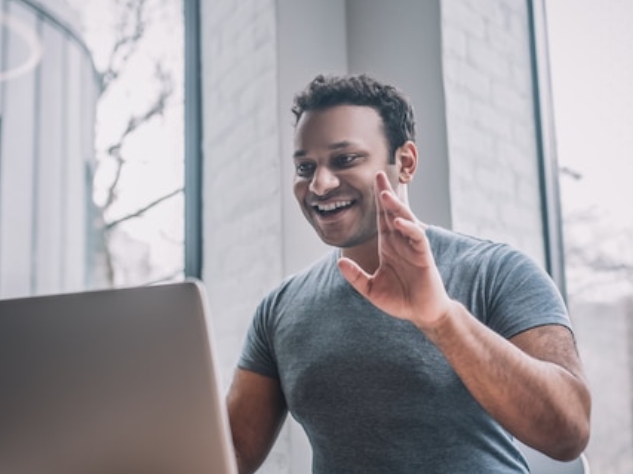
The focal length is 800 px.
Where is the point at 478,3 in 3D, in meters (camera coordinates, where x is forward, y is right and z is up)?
(2.26, 0.46, 0.66)

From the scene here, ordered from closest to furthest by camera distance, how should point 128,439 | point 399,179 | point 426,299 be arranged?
1. point 128,439
2. point 426,299
3. point 399,179

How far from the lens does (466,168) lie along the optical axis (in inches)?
84.3

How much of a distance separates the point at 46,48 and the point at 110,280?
2.32 feet

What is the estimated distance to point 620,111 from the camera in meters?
2.04

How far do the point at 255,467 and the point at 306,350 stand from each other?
236mm

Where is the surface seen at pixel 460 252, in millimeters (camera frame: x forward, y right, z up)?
(1466, 265, -29)

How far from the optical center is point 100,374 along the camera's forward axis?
76cm

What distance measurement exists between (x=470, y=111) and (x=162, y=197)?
0.95 metres

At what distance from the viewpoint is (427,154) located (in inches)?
84.2

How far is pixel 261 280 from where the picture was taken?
217cm

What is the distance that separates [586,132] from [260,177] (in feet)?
2.92

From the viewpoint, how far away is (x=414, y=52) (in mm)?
2216

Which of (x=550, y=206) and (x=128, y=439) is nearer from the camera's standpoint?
(x=128, y=439)

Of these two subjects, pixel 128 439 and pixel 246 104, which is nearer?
pixel 128 439

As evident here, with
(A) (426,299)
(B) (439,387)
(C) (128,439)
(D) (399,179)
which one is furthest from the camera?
(D) (399,179)

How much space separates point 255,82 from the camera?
2.29 m

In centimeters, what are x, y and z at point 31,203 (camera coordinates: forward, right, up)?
(227, -80, 9)

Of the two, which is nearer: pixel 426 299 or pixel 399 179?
pixel 426 299

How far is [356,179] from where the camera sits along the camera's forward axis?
1.52 metres

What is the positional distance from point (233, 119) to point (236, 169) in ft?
0.52

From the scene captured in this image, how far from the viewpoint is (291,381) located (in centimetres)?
148

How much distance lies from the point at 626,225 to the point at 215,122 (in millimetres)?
1212
